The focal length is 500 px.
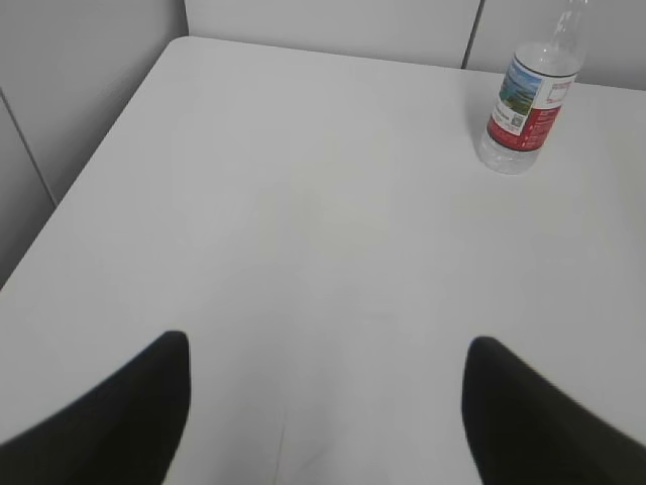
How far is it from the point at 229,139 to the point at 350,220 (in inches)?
6.99

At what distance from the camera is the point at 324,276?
0.43m

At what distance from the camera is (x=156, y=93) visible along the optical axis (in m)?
0.61

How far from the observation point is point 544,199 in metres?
0.52

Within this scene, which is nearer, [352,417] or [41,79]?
[352,417]

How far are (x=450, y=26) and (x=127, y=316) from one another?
577 millimetres

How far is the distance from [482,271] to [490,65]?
0.39 m

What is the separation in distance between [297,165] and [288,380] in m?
0.24

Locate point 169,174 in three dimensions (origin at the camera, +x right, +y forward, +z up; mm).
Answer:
(-158, 510, 53)

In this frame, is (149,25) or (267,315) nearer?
(267,315)

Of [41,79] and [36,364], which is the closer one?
[36,364]

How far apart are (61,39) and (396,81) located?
0.40m

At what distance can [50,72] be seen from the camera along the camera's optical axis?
0.49 metres

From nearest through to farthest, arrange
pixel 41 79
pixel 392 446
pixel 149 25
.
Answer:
pixel 392 446, pixel 41 79, pixel 149 25

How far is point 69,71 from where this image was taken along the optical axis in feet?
1.71

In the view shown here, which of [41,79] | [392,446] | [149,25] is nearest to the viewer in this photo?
[392,446]

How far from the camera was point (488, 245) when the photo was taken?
0.47m

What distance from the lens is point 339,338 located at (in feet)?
1.28

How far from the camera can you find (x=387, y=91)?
0.65 meters

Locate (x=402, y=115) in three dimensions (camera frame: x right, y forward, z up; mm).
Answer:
(97, 610, 135)

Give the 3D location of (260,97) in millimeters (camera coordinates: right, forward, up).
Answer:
(-77, 620, 160)

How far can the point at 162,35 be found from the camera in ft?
2.31

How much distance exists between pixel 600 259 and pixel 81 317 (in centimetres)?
45.2
